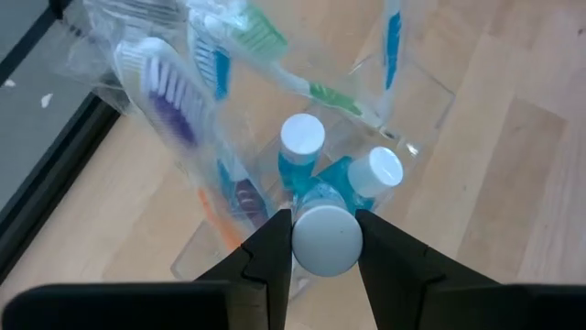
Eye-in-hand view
| the point at (x=524, y=181) depth value | 240 mm |
| camera range to the point at (x=531, y=121) | 252 mm |
| camera depth of the point at (x=333, y=213) | 90 mm |
| the point at (x=163, y=63)/the point at (x=466, y=219) closer to camera | the point at (x=163, y=63) |
| Distance (the point at (x=448, y=269), the point at (x=163, y=63)) | 91 mm |
| the point at (x=414, y=253) depth (from camera) | 70 mm |
